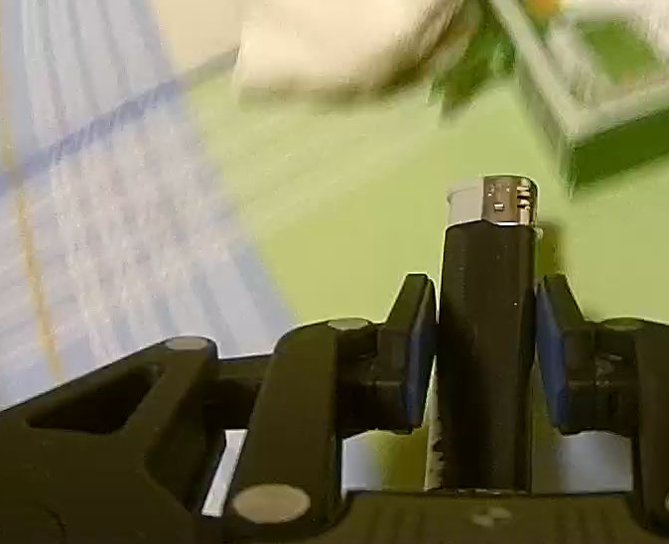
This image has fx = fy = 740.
<question>From the camera's point of view, is the spot at pixel 551,457 more than 0.4m away? Yes or no?</question>
<answer>no</answer>
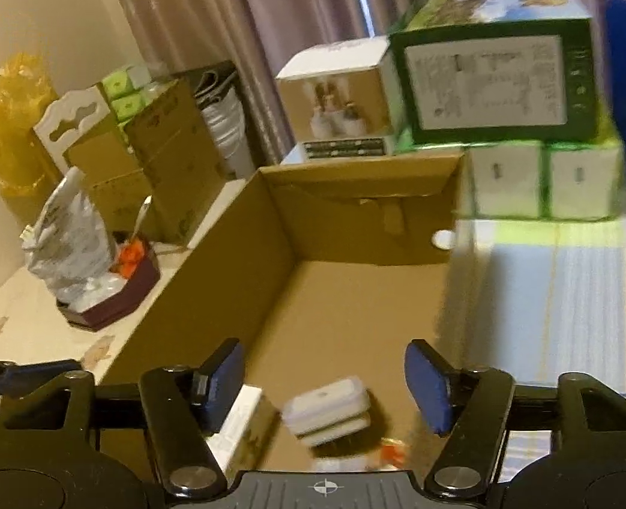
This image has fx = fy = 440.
<question>From the camera's point of view, is the spot at pixel 121,48 more than 4m away? Yes or no?</question>
<answer>no</answer>
